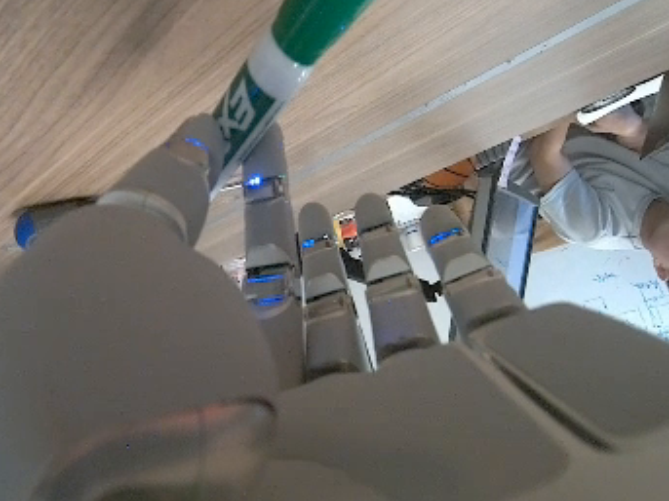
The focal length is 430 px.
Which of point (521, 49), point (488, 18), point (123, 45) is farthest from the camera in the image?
point (521, 49)

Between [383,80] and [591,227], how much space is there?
1413 mm

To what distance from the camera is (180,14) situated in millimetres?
193

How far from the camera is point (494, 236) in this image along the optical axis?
0.826m

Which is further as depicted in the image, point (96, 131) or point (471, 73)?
point (471, 73)

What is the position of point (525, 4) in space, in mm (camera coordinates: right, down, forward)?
(115, -144, 321)

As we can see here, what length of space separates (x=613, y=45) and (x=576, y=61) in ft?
0.091

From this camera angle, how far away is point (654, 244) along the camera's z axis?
155.4cm

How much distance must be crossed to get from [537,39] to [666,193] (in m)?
1.446

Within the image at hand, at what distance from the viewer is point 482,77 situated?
1.343 ft

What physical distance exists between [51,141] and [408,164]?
17.58 inches

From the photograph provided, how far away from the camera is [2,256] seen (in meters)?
0.373

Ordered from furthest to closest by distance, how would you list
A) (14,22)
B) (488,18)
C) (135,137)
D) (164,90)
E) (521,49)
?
(521,49), (488,18), (135,137), (164,90), (14,22)

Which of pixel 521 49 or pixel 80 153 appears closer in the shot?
pixel 80 153

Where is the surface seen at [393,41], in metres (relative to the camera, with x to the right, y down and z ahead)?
(0.032, -0.122, 0.297)

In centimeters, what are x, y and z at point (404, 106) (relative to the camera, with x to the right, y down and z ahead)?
(5.4, -11.4, 40.6)

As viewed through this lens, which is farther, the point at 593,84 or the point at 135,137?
the point at 593,84

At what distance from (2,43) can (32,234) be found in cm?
17.4

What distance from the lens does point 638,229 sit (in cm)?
157.6

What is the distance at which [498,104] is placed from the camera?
0.497 metres

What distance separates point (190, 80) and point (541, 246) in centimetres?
188.9

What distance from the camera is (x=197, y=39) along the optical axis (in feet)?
0.702

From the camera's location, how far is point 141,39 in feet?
0.643
